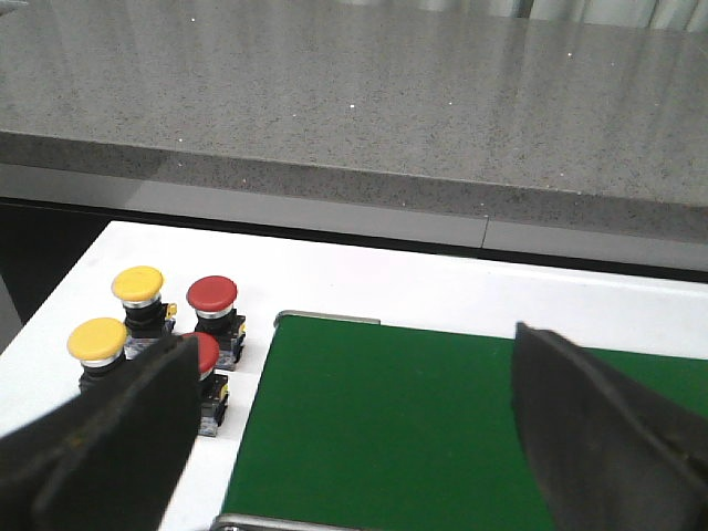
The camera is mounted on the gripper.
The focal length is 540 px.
the red button at 210,293 width (real) = 3.7 cm
d(the red button at 210,293, the yellow cap at 96,340) = 8.3 cm
